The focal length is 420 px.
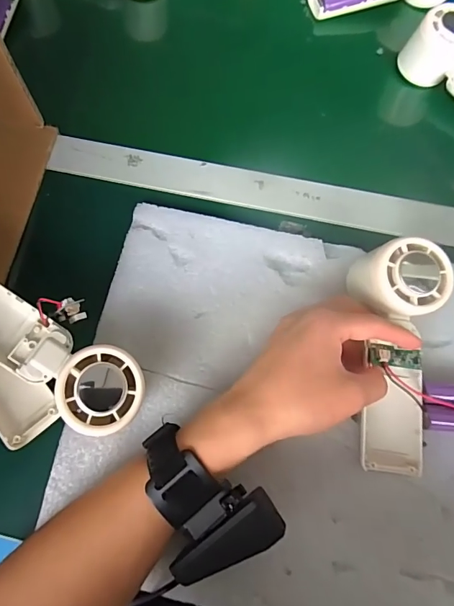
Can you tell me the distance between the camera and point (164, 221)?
14.35 inches

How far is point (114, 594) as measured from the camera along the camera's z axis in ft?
0.81

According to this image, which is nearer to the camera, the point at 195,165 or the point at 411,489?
the point at 411,489

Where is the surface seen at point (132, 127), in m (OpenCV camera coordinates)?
(-0.136, -0.252, 0.575)

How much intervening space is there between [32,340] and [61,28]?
1.475 ft

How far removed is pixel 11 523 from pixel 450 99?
0.55 meters

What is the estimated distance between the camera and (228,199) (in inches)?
15.28

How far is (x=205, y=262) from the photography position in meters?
0.35

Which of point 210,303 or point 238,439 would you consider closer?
point 238,439

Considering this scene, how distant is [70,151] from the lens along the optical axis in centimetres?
39.3

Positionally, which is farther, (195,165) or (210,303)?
(195,165)

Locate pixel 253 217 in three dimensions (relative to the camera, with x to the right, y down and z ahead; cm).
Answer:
(2.3, -7.9, 38.3)

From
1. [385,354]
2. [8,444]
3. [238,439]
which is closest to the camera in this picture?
[238,439]

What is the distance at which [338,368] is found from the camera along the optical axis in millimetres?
275

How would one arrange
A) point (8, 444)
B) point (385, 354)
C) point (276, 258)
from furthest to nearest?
point (276, 258) → point (385, 354) → point (8, 444)

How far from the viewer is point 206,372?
0.33 meters

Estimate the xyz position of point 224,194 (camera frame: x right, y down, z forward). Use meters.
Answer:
(-0.003, -0.102, 0.389)

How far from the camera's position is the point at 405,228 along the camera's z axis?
398 millimetres

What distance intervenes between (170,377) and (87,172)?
0.21m

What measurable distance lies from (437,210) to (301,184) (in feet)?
0.41

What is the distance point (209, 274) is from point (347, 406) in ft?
0.49

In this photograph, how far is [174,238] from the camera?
359 millimetres

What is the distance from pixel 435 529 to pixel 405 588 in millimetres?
43
